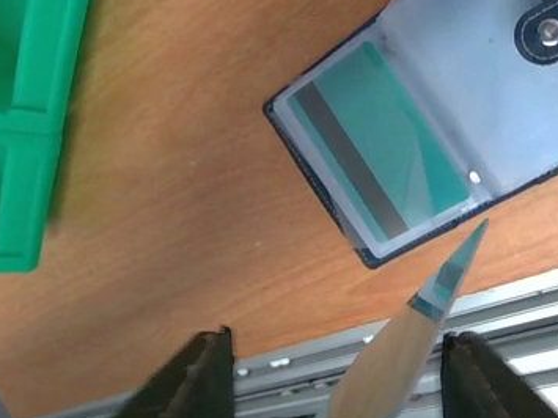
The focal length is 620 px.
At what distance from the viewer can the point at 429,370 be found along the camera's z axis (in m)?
0.339

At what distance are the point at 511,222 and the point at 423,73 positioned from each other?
0.264 feet

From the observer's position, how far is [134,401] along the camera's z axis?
75 mm

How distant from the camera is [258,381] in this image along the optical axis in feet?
1.358

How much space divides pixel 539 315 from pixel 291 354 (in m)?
0.155

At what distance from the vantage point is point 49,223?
0.468 m

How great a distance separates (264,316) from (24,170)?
17.1 centimetres

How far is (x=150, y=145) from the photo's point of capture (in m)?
0.383

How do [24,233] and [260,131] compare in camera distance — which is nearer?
[260,131]

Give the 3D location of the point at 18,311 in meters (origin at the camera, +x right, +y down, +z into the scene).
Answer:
(-0.214, 0.083, 0.539)

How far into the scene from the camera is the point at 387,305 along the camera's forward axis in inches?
13.18

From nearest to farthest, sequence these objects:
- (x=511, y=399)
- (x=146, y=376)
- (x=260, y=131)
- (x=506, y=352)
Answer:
(x=511, y=399) < (x=506, y=352) < (x=260, y=131) < (x=146, y=376)

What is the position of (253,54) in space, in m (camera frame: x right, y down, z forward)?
(-0.013, -0.080, 0.317)

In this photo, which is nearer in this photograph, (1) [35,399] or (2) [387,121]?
(2) [387,121]

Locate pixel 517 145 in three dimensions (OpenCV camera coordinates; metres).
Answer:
(0.101, -0.027, 0.254)

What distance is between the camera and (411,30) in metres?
0.258

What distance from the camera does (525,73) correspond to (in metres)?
0.240

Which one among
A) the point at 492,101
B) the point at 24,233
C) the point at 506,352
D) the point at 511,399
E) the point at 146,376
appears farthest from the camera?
the point at 146,376

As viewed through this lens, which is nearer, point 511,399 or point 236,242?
point 511,399

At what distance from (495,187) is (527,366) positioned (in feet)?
0.323

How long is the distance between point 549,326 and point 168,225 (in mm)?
231

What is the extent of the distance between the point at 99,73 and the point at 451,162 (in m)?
0.225

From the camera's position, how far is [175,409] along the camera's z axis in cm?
7.2
